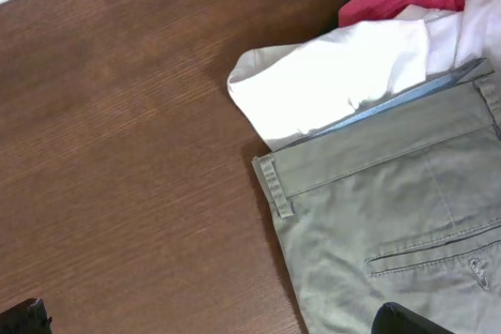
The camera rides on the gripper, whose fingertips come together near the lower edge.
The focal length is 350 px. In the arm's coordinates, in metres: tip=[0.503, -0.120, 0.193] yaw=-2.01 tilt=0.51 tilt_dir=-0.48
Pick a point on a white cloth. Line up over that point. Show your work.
White cloth: at (300, 85)
Spot straight below the gripper: (206, 252)
Offset right in the picture ≈ 0.072 m
Offset up in the picture ≈ 0.131 m
Picture right, in the arm's axes = (cos(yaw), sin(yaw)) = (cos(-2.01), sin(-2.01)) = (-0.425, -0.905)
Picture up, in the arm's axes = (-sin(yaw), cos(yaw)) = (0.905, -0.425)
Move = offset right × picture right + offset up × picture up = 0.072 × (-0.425, -0.905) + 0.131 × (0.905, -0.425) = (0.088, -0.121) m
Target = tip + move = (0.503, -0.120) + (0.088, -0.121) = (0.591, -0.241) m
Length of the move = √(0.088² + (-0.121)²) = 0.150 m
Already lined up (within 0.02 m)? 0.150 ≥ 0.02, so no
